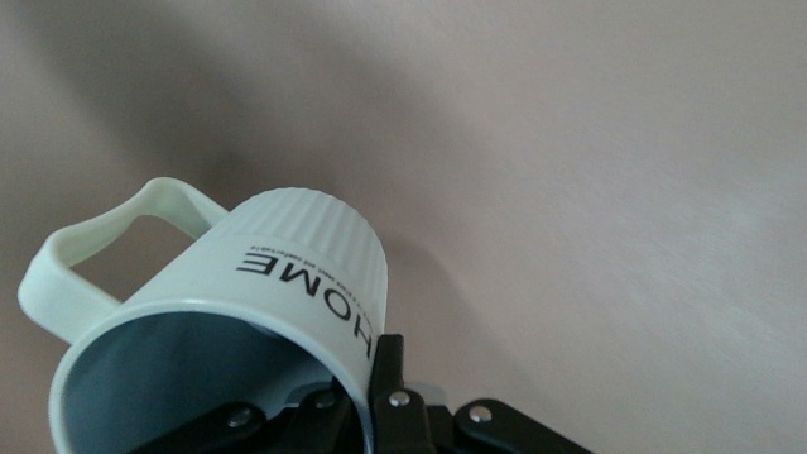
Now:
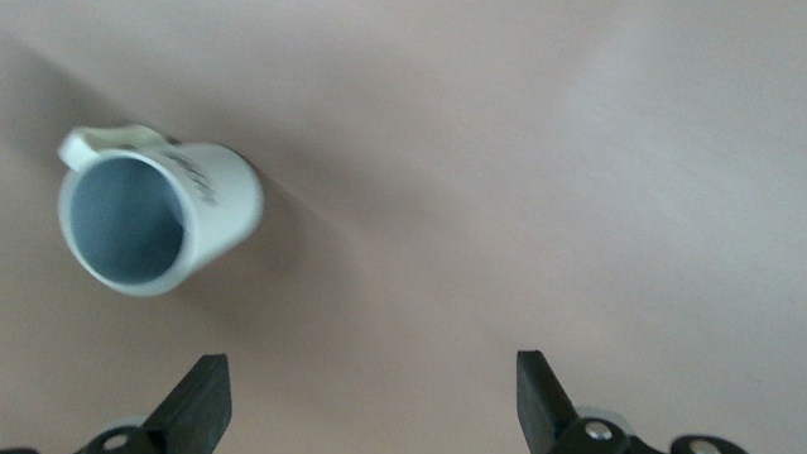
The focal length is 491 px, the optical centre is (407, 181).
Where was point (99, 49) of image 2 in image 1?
[154, 14]
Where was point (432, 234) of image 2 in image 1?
[519, 347]
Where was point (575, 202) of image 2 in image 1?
[720, 354]
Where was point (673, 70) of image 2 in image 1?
out of view
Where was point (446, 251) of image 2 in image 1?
[532, 372]
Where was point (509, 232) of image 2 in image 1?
[622, 369]
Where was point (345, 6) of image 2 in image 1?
[480, 33]
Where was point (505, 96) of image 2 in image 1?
[662, 196]
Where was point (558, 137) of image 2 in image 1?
[719, 265]
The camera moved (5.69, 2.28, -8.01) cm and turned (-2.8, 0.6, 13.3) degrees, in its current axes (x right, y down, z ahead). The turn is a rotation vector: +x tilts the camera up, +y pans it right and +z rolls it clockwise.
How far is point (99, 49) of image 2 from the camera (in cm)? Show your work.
Same point in image 1: (154, 14)
Lens distortion: small
Without the rotation = (154, 14) rotated by (2.8, -0.6, -13.3) degrees = (108, 51)
Disparity in x = 108 - 99 = 9 px, too small to triangulate
Depth ≈ 35.1 cm
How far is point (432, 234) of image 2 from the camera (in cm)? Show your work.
Same point in image 1: (519, 347)
Lens distortion: small
Without the rotation = (519, 347) rotated by (2.8, -0.6, -13.3) degrees = (544, 292)
Disparity in x = 544 - 432 = 112 px
Pixels from centre = 544 - 407 = 137 px
Depth = (focal length · move right - pixels from centre · move ahead) / disparity = (491 · 5.69 - 137 · (-8.01)) / 112 = (2793.79 - (-1097.37)) / 112 = 3891.16 / 112 = 34.7 cm
